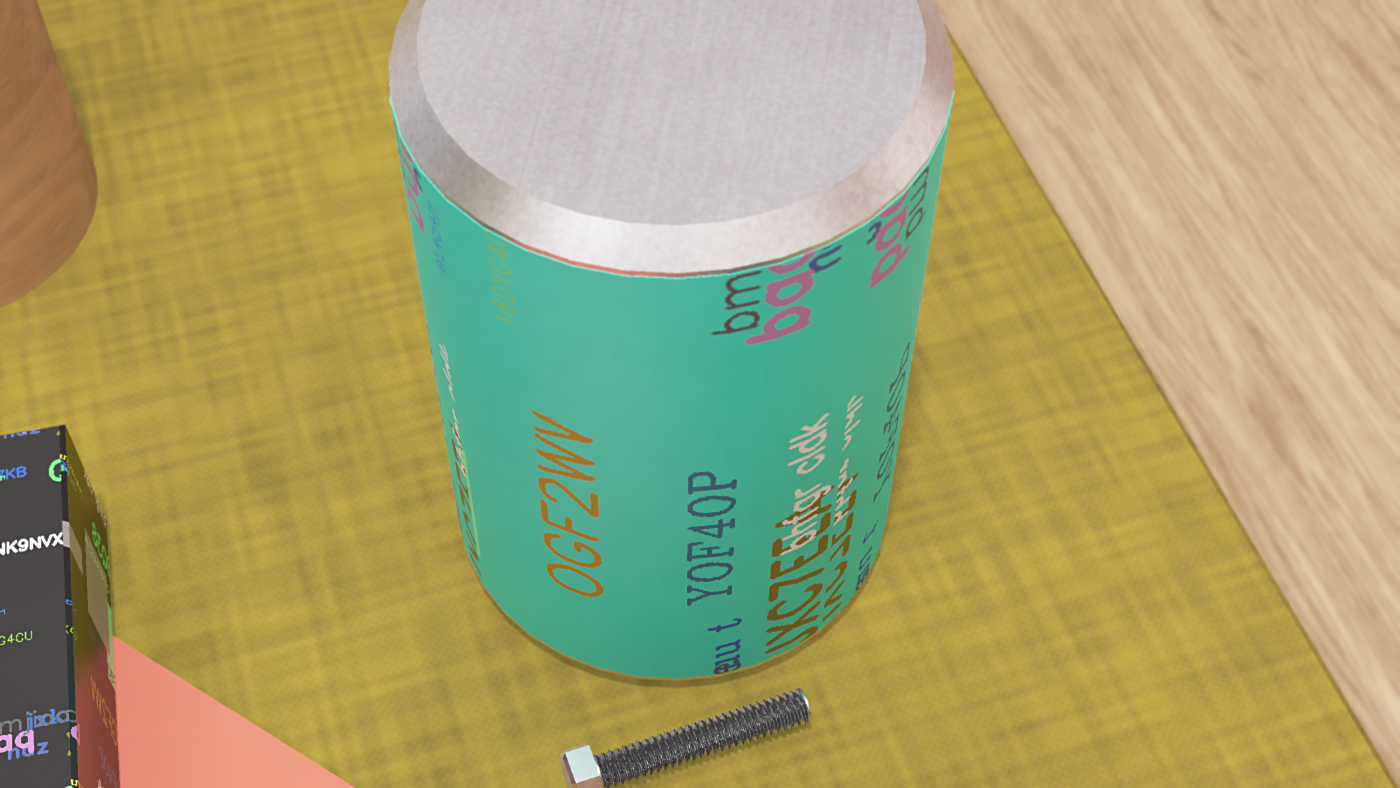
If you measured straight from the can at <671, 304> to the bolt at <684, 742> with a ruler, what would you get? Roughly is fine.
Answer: 95 mm.
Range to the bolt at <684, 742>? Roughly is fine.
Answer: 308 mm.
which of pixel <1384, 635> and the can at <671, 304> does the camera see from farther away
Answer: Pixel <1384, 635>.
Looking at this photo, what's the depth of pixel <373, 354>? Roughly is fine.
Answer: 361 mm.
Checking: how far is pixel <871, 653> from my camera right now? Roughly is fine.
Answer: 325 mm.
